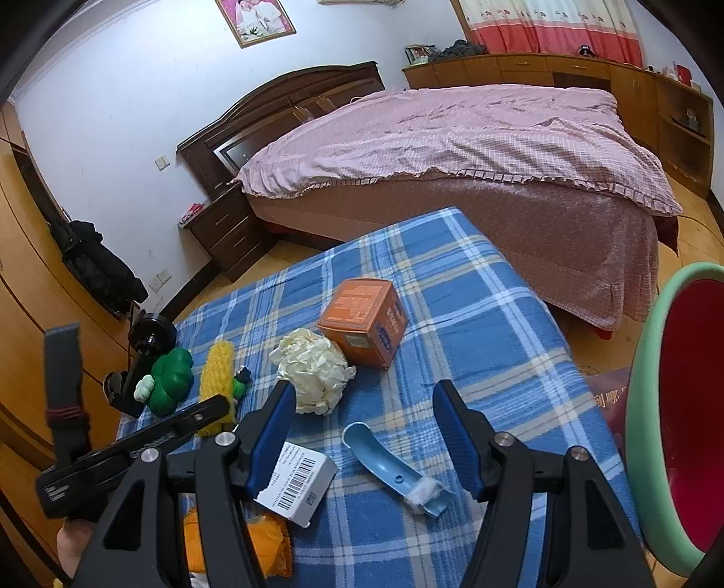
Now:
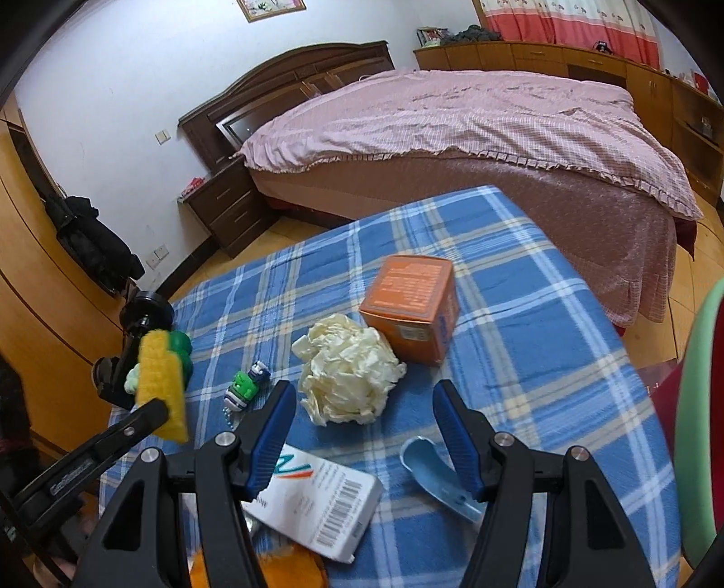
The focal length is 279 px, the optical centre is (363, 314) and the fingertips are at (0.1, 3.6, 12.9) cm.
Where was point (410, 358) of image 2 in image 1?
[360, 363]
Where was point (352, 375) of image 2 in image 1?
[306, 373]
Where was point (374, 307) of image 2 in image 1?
[327, 322]
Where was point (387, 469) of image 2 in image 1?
[341, 453]
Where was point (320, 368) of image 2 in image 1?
[284, 369]
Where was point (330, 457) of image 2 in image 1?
[297, 443]
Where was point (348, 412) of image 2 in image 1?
[306, 404]
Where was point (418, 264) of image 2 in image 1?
[365, 286]
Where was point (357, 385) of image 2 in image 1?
[310, 381]
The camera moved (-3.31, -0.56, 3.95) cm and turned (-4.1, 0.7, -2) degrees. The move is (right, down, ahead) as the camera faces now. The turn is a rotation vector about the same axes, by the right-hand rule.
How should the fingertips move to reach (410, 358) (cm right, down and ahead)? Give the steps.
In image 1: (360, 363)
Lens distortion: small
With the camera's turn undone = (360, 363) rotated by (4.1, -0.7, 2) degrees = (355, 342)
Disparity in x = 355 - 410 = -55 px
Pixels from centre = 355 - 363 = -8 px
Depth = (focal length * move right - pixels from centre * move ahead) / disparity = (279 * (-3.31) - (-8) * 3.95) / (-55) = (-923.49 - (-31.6)) / (-55) = -891.89 / (-55) = 16.2 cm
Right of the camera = (x - centre x) * depth / focal length = (410 - 363) * 16.2 / 279 = 2.7 cm
Down from the camera = (y - centre y) * depth / focal length = (358 - 314) * 16.2 / 279 = 2.6 cm
Offset = (right, down, depth) - fingertips = (2.7, 2.6, 16.2) - (0.1, 3.6, 12.9) = (2.6, -1.0, 3.3) cm
Between the fingers? no
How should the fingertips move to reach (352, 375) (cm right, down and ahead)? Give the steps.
In image 1: (306, 373)
Lens distortion: small
With the camera's turn undone = (306, 373) rotated by (4.1, -0.7, 2) degrees = (301, 350)
Disparity in x = 301 - 352 = -51 px
Pixels from centre = 301 - 363 = -62 px
Depth = (focal length * move right - pixels from centre * move ahead) / disparity = (279 * (-3.31) - (-62) * 3.95) / (-51) = (-923.49 - (-244.9)) / (-51) = -678.59 / (-51) = 13.3 cm
Right of the camera = (x - centre x) * depth / focal length = (352 - 363) * 13.3 / 279 = -0.5 cm
Down from the camera = (y - centre y) * depth / focal length = (375 - 314) * 13.3 / 279 = 2.9 cm
Offset = (right, down, depth) - fingertips = (-0.5, 2.9, 13.3) - (0.1, 3.6, 12.9) = (-0.6, -0.7, 0.4) cm
Between the fingers? maybe
